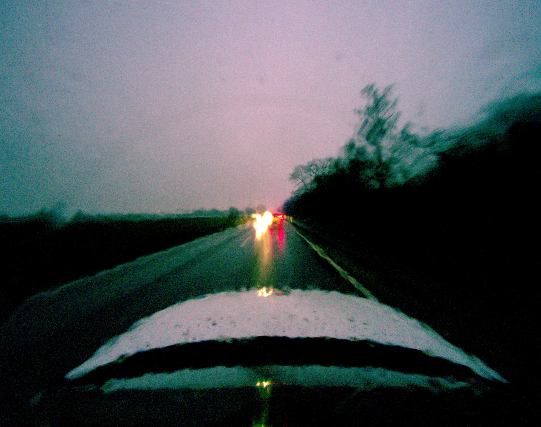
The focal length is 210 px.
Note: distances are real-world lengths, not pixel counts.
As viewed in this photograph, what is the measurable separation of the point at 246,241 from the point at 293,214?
2584 centimetres

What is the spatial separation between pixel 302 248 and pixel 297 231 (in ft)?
25.8

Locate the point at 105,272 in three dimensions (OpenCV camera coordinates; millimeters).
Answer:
(-4876, 1729, 6165)

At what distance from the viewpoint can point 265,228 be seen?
78.8ft

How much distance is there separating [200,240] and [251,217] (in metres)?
37.2

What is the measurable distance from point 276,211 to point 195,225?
2582 centimetres

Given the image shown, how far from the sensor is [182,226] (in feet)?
151

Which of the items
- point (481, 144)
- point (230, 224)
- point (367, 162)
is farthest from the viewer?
point (230, 224)

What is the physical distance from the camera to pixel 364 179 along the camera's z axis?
17816 millimetres

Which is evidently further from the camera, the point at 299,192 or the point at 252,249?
the point at 299,192

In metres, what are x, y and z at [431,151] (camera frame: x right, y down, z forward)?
(8.84, -3.36, 11.13)

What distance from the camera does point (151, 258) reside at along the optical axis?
8380 millimetres

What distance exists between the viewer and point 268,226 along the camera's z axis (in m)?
23.9

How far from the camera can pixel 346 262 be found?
261 inches

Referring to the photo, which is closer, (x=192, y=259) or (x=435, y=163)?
(x=192, y=259)

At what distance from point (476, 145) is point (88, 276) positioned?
1698cm

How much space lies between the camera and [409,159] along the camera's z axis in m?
16.8

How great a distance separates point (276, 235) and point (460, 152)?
17.2m

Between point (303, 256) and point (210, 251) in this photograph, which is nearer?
point (303, 256)

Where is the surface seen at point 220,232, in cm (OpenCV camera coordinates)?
(-448, 166, 1865)

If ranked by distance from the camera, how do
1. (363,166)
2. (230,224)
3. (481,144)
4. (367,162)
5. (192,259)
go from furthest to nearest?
(230,224)
(367,162)
(363,166)
(481,144)
(192,259)

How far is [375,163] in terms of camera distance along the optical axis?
1831cm

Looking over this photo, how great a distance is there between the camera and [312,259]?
22.3ft
